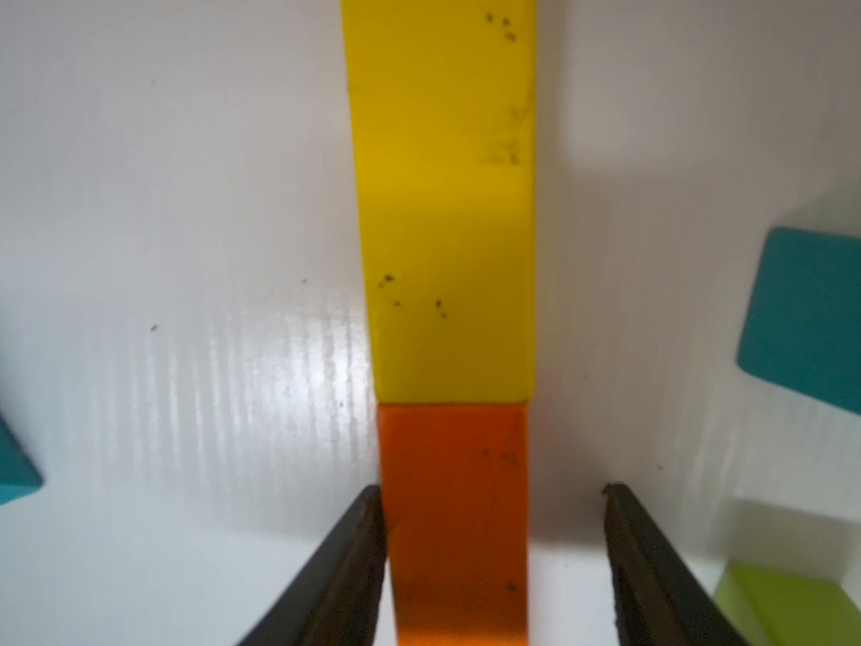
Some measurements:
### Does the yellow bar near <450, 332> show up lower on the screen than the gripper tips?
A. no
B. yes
A

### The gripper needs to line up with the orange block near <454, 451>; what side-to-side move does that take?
left: 8mm

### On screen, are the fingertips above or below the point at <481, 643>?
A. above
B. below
A

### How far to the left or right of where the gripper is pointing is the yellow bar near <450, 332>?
left: 8mm

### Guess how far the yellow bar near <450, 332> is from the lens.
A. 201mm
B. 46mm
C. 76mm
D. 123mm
C

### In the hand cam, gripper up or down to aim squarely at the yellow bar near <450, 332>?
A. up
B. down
A

